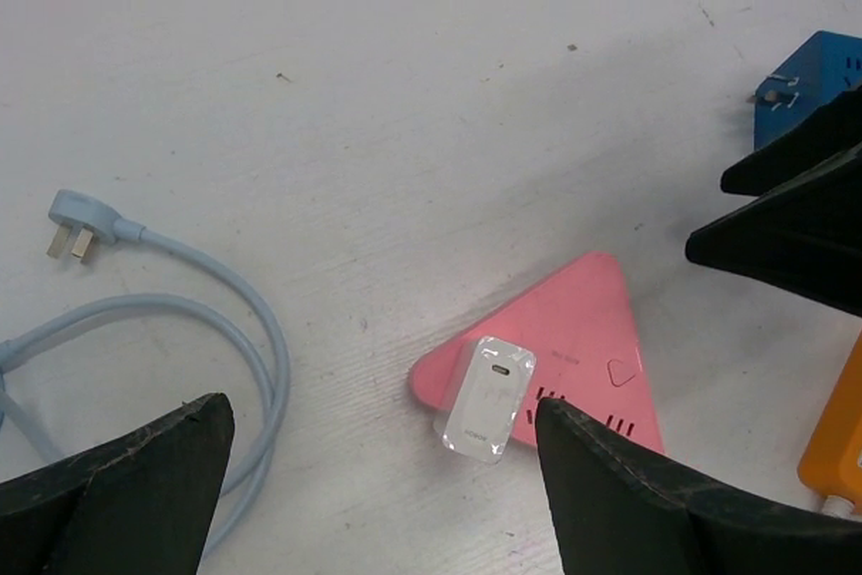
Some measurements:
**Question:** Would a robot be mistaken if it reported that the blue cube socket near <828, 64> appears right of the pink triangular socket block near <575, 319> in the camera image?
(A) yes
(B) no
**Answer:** B

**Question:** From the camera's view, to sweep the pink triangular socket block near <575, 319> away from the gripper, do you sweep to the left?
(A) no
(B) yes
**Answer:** A

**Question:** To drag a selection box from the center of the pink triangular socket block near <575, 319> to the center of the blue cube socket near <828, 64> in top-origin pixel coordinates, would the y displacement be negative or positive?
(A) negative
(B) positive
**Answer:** A

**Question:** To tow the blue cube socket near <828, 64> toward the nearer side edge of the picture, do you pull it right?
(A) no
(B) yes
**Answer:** B

